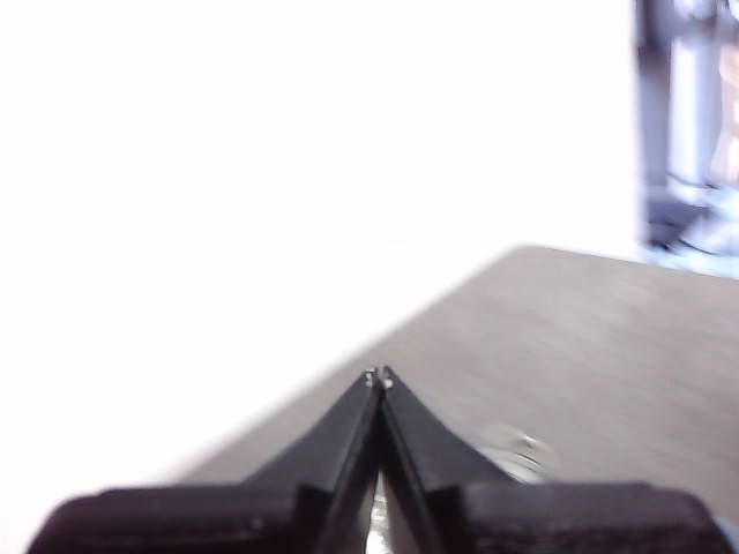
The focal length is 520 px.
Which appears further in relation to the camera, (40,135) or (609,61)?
(609,61)

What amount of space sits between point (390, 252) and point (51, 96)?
1.993ft

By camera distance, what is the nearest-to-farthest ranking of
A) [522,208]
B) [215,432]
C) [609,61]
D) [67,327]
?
[67,327] → [215,432] → [522,208] → [609,61]

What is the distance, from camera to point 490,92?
1132 millimetres

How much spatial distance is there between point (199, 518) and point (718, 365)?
0.860 m

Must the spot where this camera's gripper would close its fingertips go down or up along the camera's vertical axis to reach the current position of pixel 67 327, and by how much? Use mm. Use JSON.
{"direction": "down", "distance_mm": 39}

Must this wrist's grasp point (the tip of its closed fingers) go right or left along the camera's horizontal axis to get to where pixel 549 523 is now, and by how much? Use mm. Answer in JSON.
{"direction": "right", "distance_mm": 17}

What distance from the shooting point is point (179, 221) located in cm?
76.3

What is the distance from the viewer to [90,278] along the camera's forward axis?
2.306 feet

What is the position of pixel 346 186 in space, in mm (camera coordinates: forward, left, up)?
(939, 56, 164)

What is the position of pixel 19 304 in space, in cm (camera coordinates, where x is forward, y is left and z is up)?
(65.5, 44.7, -3.3)

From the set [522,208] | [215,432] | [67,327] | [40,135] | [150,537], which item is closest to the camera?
[150,537]

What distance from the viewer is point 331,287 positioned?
964 mm

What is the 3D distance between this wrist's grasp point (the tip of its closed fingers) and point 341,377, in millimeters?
832

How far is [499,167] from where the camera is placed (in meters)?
1.204

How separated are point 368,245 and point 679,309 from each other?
54.7 centimetres

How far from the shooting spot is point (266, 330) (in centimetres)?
89.3

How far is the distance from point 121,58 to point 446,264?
0.721m

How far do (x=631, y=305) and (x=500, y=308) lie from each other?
0.741ft

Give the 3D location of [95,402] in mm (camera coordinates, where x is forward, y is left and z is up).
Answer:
(738, 395, -174)

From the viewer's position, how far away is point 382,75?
93.9 centimetres

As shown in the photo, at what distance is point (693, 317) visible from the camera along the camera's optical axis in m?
0.852

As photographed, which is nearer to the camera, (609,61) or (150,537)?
(150,537)

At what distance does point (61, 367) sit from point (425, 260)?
679 millimetres

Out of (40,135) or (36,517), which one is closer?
(40,135)

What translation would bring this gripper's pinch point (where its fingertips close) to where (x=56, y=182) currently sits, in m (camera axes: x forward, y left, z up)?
(0.522, 0.400, 0.145)

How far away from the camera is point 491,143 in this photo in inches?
46.03
